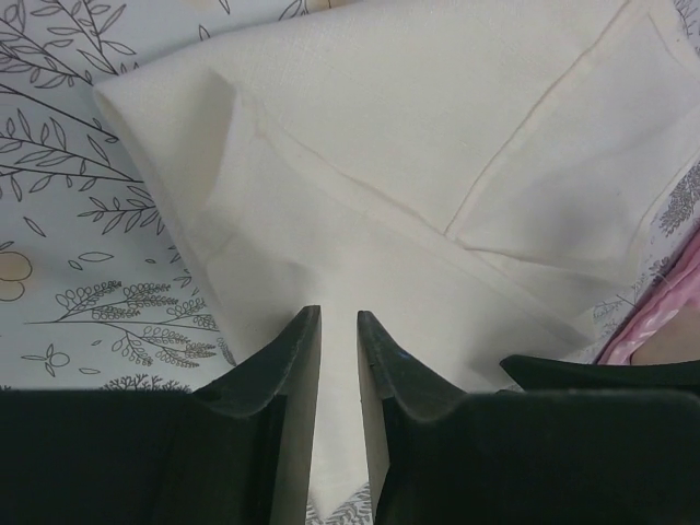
Prompt: Depth check: is pixel (653, 206) in front of pixel (681, 431) from the camera's point of view? True or false?
Response: false

Prompt: Find the depth of pixel (341, 20). Give it in cm. Reply in plain English.
Response: 13.1cm, roughly.

Prompt: does pixel (329, 201) sit further than 30cm away from the lens
True or false?
Response: false

